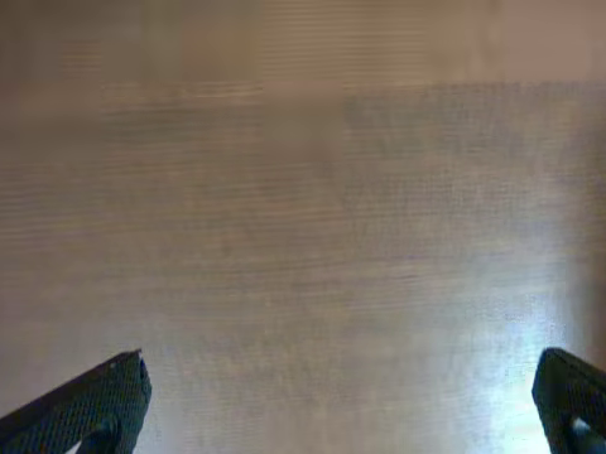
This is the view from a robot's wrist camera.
For point <144, 399> and point <335, 351>, which is farther from the camera?
point <335, 351>

Say the depth of point <592, 170>. I need it in centimetres.
18.8

What depth does the camera see point <269, 198> at? I need it in centimetres.
19.3

What's the range from the camera to point <202, 33>? I need it in centimetres.
18.2

How far away from the viewer does point <18, 230> sit? I need it in centimetres.
19.7

Estimate the camera's range to point <530, 96>. I need it in centimetres.
18.3

